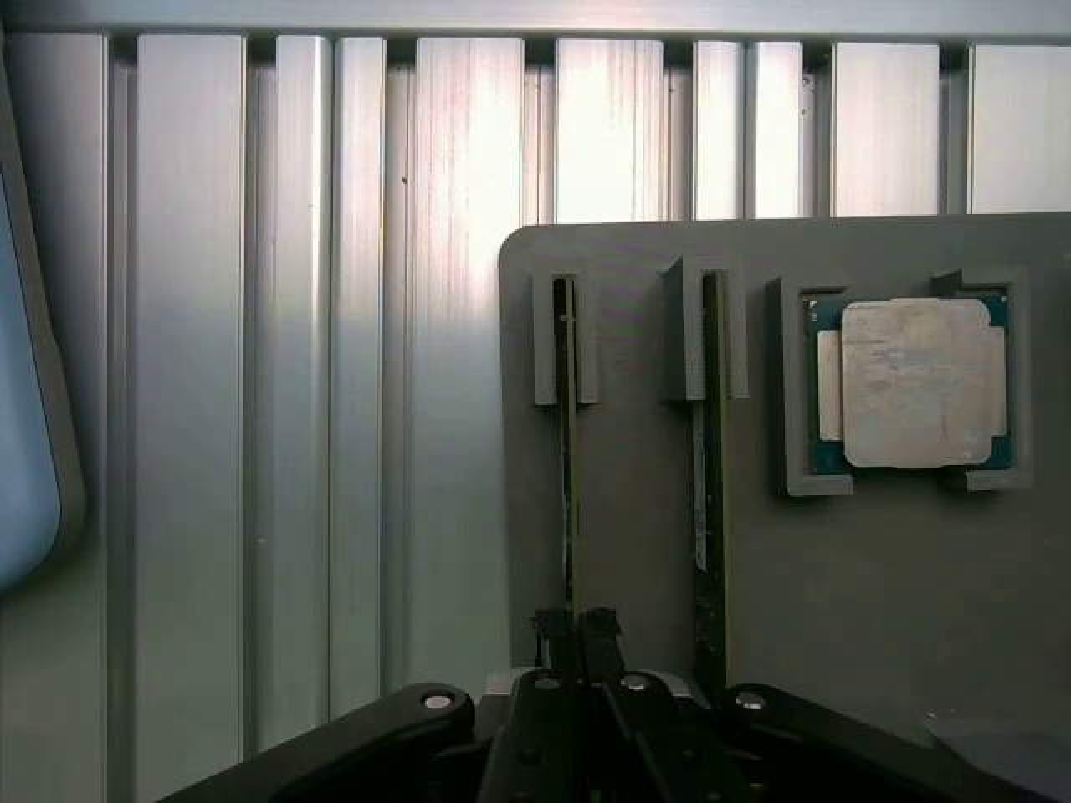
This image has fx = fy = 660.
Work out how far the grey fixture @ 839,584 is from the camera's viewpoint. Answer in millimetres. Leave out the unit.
180
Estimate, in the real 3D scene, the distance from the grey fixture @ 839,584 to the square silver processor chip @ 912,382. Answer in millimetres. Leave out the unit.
58
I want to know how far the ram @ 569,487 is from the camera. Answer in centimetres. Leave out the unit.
17.0
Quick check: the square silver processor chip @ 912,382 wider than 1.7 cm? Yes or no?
Yes.
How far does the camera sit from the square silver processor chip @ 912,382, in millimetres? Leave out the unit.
166
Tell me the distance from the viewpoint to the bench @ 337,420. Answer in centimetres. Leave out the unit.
18.8
